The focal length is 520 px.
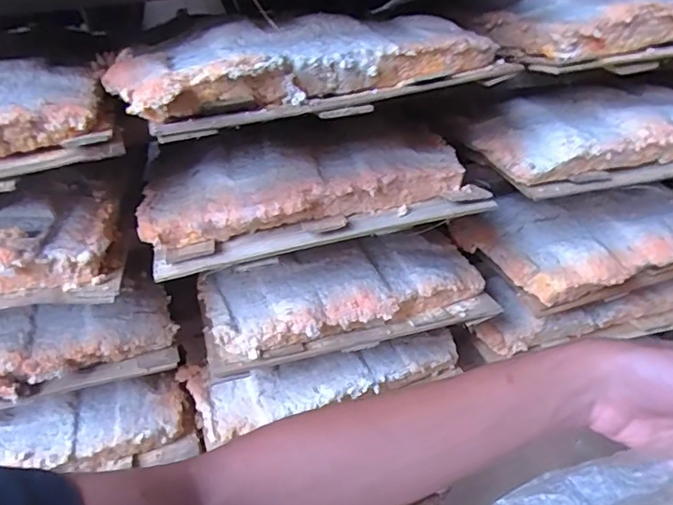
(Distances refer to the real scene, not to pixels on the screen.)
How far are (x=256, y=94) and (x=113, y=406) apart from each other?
274 mm

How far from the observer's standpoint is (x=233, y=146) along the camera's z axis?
38.2cm

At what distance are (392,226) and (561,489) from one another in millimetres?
178

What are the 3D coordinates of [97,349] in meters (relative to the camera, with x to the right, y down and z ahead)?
(-0.164, 0.066, 0.354)

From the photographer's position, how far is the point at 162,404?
0.412 metres

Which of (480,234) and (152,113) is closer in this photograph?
(152,113)

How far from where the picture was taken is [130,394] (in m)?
0.412

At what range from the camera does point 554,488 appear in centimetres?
28.7

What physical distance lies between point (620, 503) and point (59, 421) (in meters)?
0.371

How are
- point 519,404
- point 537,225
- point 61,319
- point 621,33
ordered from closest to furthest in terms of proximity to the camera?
1. point 519,404
2. point 621,33
3. point 61,319
4. point 537,225

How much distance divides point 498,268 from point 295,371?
19.4 cm

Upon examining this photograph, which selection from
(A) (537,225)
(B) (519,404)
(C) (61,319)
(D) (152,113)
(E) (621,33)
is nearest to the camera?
(D) (152,113)

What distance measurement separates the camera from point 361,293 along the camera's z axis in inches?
15.17

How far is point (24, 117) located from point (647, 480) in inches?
13.97

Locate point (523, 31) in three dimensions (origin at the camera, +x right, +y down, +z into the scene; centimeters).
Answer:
(12.4, -14.6, 34.7)

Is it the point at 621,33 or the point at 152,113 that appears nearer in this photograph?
the point at 152,113

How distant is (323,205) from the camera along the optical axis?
33.9 cm

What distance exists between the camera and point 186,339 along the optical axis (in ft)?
1.495

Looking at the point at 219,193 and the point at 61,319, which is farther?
the point at 61,319

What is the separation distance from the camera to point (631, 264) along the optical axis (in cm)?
42.4

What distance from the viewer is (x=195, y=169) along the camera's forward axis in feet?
1.208

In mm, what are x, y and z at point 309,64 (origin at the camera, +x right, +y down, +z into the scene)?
(-14, -98, 272)

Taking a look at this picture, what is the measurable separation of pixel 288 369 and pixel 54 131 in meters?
0.249
